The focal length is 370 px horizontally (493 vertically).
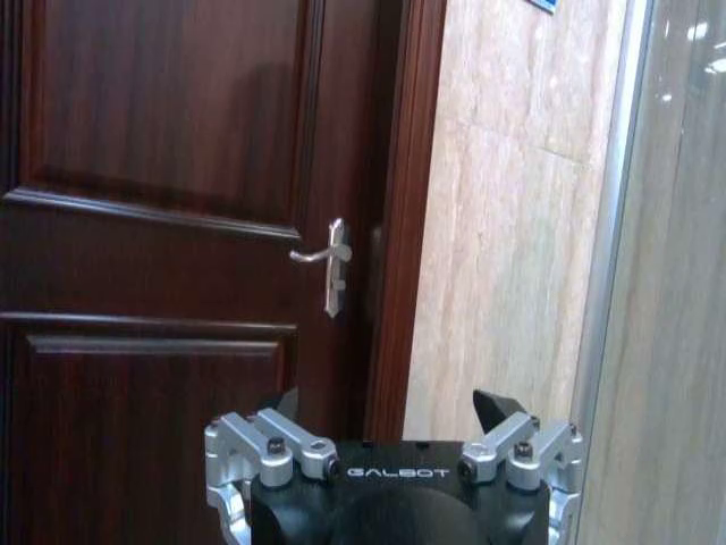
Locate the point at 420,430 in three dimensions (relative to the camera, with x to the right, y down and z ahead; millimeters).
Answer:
(98, 224, 716)

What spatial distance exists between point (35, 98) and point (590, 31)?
102.1 centimetres

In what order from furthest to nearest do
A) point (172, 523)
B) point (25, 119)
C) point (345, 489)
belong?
point (172, 523) > point (25, 119) > point (345, 489)

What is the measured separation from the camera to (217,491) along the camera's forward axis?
0.505ft

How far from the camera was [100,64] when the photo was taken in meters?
0.546

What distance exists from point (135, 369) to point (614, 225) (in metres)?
0.993

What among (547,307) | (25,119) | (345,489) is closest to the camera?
(345,489)

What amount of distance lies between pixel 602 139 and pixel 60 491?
1168mm

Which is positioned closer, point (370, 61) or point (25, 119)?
point (25, 119)

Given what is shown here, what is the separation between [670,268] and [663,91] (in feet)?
1.037

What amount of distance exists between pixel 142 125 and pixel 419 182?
1.485ft

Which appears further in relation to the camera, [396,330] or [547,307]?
[547,307]

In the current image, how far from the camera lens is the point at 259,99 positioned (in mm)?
637

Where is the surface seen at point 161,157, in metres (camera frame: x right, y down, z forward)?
(-0.335, -0.145, 0.589)

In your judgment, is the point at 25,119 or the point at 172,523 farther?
the point at 172,523

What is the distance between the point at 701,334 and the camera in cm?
91.6

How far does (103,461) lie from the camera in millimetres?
596

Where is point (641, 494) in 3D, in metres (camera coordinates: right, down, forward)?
(0.691, 0.415, 0.933)

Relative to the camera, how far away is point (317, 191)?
0.688 meters

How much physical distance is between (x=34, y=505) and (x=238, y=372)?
12.91 inches

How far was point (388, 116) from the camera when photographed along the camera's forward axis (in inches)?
25.99

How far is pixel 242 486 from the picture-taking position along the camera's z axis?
15.3 centimetres

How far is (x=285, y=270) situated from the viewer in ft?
2.226
